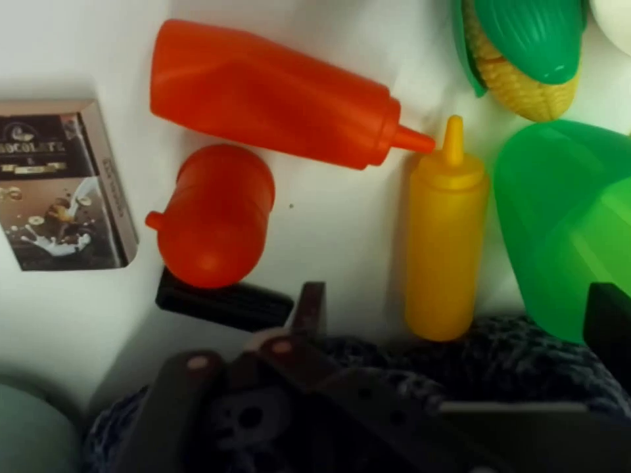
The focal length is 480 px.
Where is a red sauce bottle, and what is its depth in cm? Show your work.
Position in the image: (273, 98)
Edges: (152, 63), (426, 136)
Span in the image = √((426 - 152)² + (136 - 63)²) = 284 px
Physical span ≈ 10.5 cm
Depth = focal length · physical span / span in the image = 480 · 10.5 / 284 = 17.7 cm
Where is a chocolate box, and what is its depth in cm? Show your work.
Position in the image: (46, 191)
Edges: (21, 98), (72, 271)
Span in the image = √((72 - 21)² + (271 - 98)²) = 180 px
Physical span ≈ 7.8 cm
Depth = focal length · physical span / span in the image = 480 · 7.8 / 180 = 20.8 cm
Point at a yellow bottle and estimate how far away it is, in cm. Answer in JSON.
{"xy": [444, 256], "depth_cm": 22.5}
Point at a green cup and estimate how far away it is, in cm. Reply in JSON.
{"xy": [621, 237], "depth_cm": 20.6}
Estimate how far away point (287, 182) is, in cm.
23.0
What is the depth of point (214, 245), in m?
0.174
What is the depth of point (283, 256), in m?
0.253
